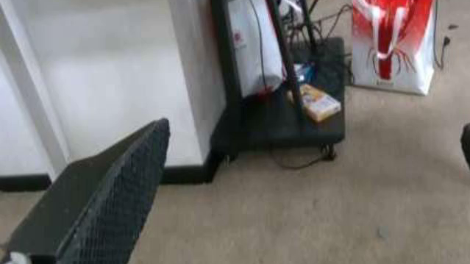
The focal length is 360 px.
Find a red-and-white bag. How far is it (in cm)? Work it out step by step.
Position in the image: (393, 8)
Edges: (352, 34), (434, 36)
Size in pixels = sqrt((434 - 352)^2 + (36 - 34)^2) = 82 px
True size: about 28.2 cm
Distance from the camera = focal length * true size / size in pixels = 360 * 28.2 / 82 = 123.8 cm
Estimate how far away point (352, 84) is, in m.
1.402
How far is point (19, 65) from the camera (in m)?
0.927
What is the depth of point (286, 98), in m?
1.213
